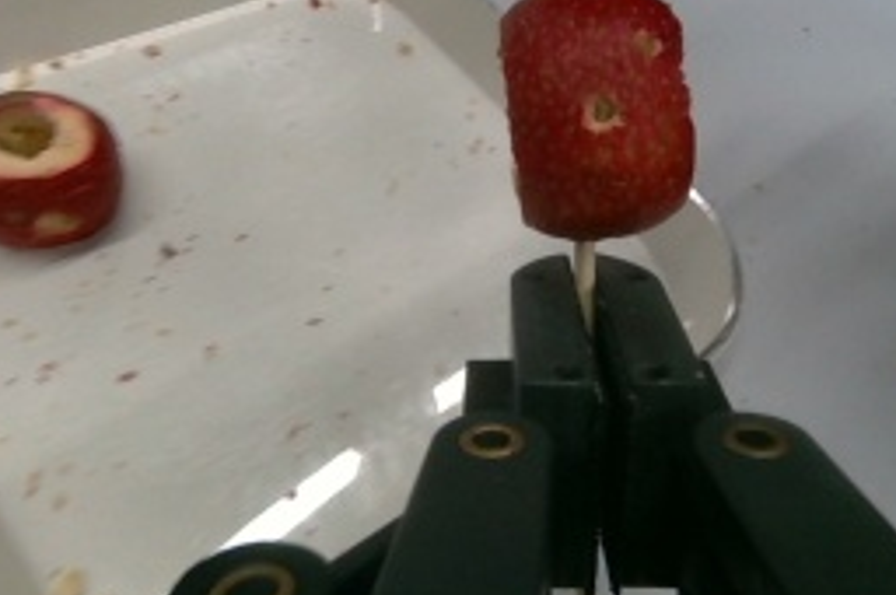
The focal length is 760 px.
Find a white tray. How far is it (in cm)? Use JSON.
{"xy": [159, 393], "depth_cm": 13.1}
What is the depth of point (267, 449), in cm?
13.1
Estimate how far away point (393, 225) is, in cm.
16.5
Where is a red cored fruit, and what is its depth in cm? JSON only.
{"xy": [29, 155], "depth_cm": 13.2}
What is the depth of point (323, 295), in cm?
15.1
